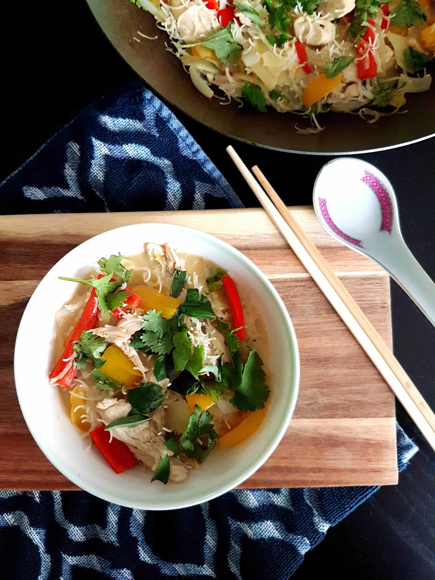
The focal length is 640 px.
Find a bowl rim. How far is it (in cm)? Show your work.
Location: (253, 463)
Edge pixels: (21, 407), (297, 349)
Span in pixels = √((297 − 21)² + (407 − 349)²) = 282 px
True span ≈ 16.0 cm
Depth = focal length × true span / span in pixels = 640 × 16.0 / 282 = 36.3 cm
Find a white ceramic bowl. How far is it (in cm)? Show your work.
Location: (56, 413)
Edge pixels: (17, 334), (288, 420)
Span in pixels = √((288 − 17)² + (420 − 334)²) = 284 px
True span ≈ 16.6 cm
Depth = focal length × true span / span in pixels = 640 × 16.6 / 284 = 37.4 cm
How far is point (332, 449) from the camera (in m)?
0.413
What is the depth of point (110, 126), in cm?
46.0
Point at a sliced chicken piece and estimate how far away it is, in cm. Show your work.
Location: (141, 438)
Edge pixels: (101, 401), (185, 478)
Span in pixels = √((185 − 101)² + (478 − 401)²) = 114 px
True span ≈ 6.7 cm
Depth = focal length × true span / span in pixels = 640 × 6.7 / 114 = 37.6 cm
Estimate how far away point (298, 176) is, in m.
0.472
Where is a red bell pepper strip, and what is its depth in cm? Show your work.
Location: (75, 337)
Edge pixels: (58, 383), (98, 276)
Span in pixels = √((98 − 58)² + (383 − 276)²) = 114 px
True span ≈ 6.8 cm
Depth = focal length × true span / span in pixels = 640 × 6.8 / 114 = 38.2 cm
